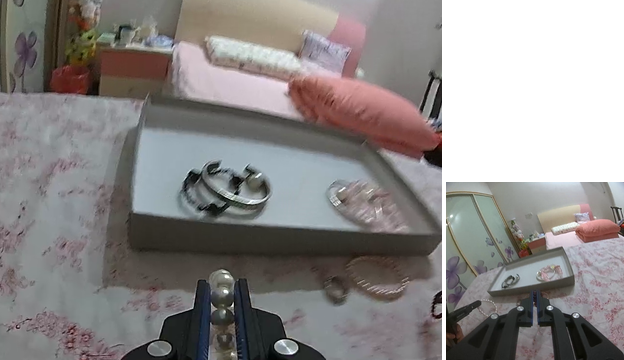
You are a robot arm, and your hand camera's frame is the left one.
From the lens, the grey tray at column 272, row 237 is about 0.21 m away.
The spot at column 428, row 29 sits 2.18 m from the camera.
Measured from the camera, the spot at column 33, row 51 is 1.48 m away.
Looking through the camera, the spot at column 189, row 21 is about 1.91 m away.
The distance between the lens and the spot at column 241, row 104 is 1.33 m.
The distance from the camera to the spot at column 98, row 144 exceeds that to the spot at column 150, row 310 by 0.13 m.
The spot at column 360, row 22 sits 2.11 m from the camera.
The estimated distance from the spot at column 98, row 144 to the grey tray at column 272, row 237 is 0.20 m.
